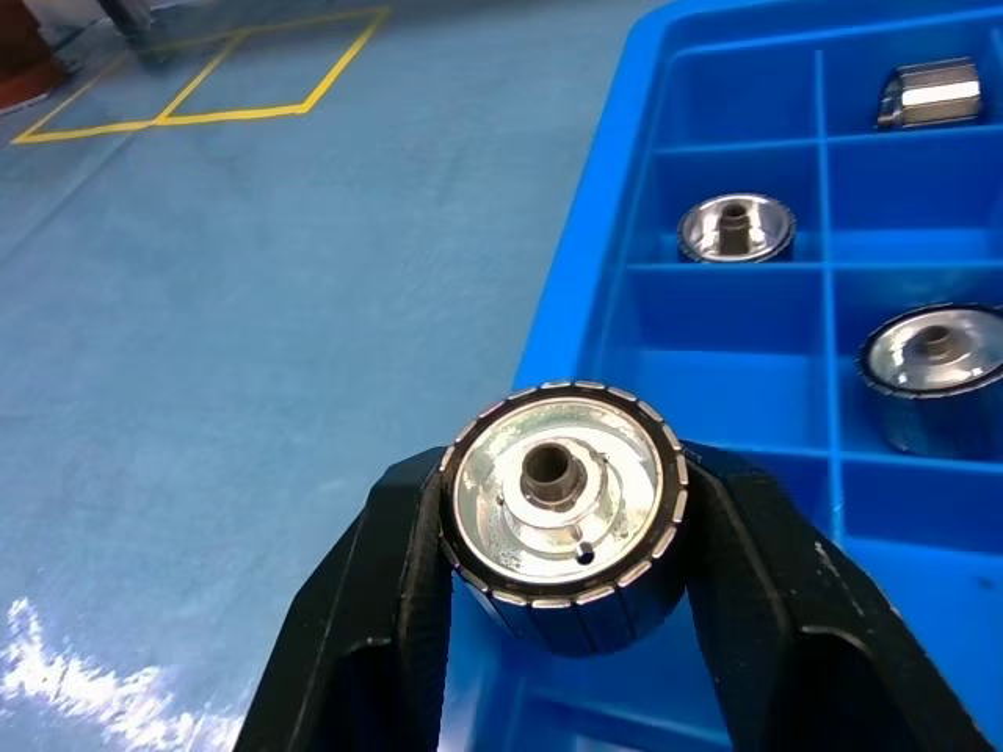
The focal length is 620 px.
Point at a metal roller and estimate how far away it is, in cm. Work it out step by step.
Pixel: (566, 478)
Edges: (564, 383), (564, 654)
Apparent size = 654 - 383 = 271 px
Actual size ≈ 4.0 cm
Depth = focal length · actual size / apparent size = 620 · 4.0 / 271 = 9.2 cm
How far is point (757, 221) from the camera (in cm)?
19.7
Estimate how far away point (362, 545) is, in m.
0.073
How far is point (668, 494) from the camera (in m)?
0.083
